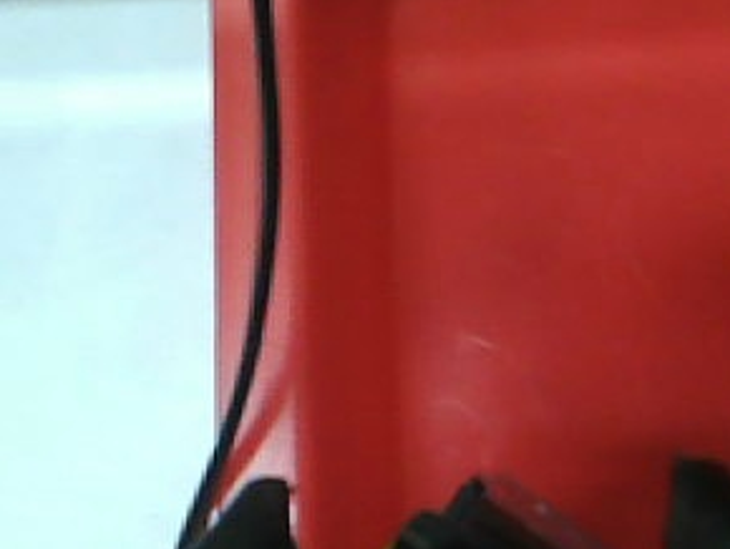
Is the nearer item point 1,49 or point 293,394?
point 293,394

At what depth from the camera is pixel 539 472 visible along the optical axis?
203 mm

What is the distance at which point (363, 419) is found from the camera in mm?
197

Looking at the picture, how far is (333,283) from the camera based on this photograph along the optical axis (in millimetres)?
194

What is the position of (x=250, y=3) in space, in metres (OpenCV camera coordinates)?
(-0.017, -0.041, 0.188)

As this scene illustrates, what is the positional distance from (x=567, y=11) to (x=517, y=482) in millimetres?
81

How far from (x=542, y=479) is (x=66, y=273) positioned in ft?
0.292

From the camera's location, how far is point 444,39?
21.4 centimetres

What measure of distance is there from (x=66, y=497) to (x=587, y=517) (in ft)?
0.285

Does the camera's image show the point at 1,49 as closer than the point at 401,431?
No

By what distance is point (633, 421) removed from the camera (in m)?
0.203

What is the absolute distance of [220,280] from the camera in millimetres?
185

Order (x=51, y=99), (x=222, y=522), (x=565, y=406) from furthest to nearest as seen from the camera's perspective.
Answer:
(x=51, y=99) → (x=565, y=406) → (x=222, y=522)

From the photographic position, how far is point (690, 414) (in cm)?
20.2

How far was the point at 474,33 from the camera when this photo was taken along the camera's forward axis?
21.4 cm

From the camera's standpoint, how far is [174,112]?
8.73 inches

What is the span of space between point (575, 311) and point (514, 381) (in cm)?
1.6

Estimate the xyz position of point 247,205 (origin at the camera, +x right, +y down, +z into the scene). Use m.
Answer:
(-0.017, -0.010, 0.186)

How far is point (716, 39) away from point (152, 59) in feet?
0.325

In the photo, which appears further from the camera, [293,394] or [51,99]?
[51,99]

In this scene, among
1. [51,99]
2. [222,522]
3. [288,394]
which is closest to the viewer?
[222,522]

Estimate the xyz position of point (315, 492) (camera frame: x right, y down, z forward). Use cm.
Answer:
(-0.7, 3.1, 18.2)

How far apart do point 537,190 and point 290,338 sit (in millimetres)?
53
